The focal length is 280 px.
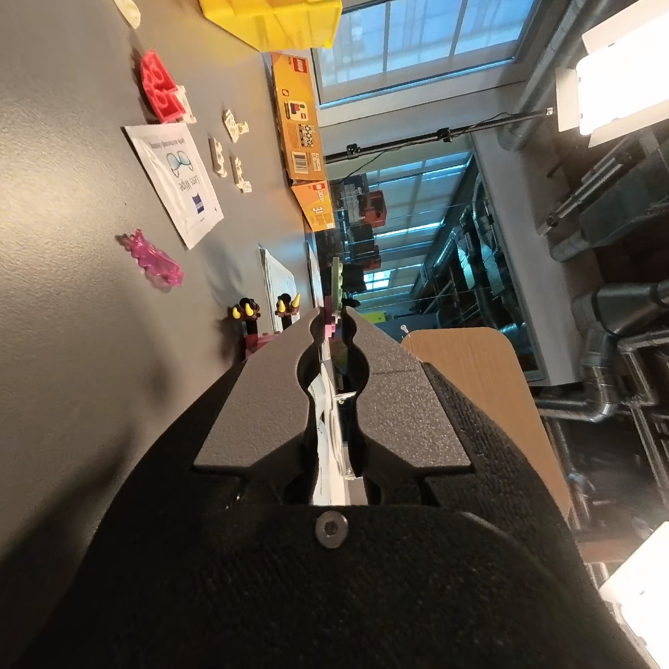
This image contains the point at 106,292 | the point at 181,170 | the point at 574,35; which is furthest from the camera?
the point at 574,35

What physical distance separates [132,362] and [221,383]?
0.116 ft

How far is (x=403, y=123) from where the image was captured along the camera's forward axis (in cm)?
316.7

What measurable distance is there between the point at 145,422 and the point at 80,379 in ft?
0.09

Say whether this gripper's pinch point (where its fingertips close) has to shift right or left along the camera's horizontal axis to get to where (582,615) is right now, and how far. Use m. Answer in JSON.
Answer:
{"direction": "right", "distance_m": 0.038}

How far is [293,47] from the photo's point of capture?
1.210ft

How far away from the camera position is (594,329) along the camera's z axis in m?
2.44

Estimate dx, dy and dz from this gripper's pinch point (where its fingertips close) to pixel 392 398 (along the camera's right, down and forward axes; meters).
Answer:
(0.017, 0.032, -0.071)

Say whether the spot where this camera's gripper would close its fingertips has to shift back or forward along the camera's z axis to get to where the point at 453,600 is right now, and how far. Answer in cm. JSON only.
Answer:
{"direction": "back", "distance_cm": 11.1}

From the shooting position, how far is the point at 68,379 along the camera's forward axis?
7.5 centimetres

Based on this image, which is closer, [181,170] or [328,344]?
[181,170]

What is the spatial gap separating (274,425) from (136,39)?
181 mm

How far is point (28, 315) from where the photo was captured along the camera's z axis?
2.68 inches

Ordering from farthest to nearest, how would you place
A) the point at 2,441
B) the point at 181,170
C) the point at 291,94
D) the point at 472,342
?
the point at 472,342 → the point at 291,94 → the point at 181,170 → the point at 2,441

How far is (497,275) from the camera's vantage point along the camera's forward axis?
370.8 centimetres

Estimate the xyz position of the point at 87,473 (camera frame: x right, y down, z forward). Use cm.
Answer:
(-6.7, 3.8, 7.6)

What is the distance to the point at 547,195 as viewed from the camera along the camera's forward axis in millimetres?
2959

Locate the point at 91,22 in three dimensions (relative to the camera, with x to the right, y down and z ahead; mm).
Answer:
(-89, -113, 102)

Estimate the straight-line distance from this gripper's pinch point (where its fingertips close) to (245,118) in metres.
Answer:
0.25

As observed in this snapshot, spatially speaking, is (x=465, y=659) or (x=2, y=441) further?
(x=2, y=441)

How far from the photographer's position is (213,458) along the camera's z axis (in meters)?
0.07

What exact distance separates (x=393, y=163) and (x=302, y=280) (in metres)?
3.71

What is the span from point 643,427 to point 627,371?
472 mm

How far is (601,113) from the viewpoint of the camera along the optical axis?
808 mm

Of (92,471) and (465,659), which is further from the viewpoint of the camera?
(92,471)

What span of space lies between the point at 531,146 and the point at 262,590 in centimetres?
429.3

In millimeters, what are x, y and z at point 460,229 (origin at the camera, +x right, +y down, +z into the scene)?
(2096, -1749, 4658)
